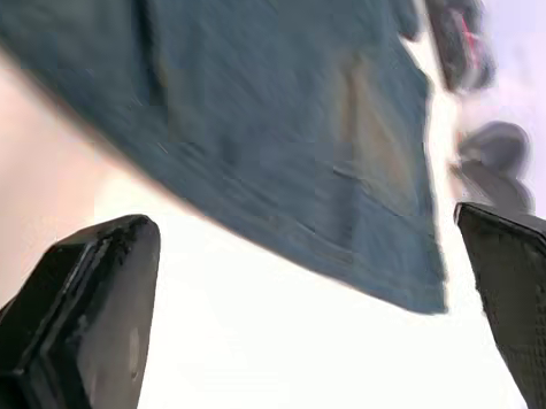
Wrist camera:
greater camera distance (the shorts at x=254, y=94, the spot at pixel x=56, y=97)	the shorts at x=254, y=94
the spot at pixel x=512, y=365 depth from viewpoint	0.081 m
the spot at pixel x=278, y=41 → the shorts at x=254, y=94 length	0.058 m
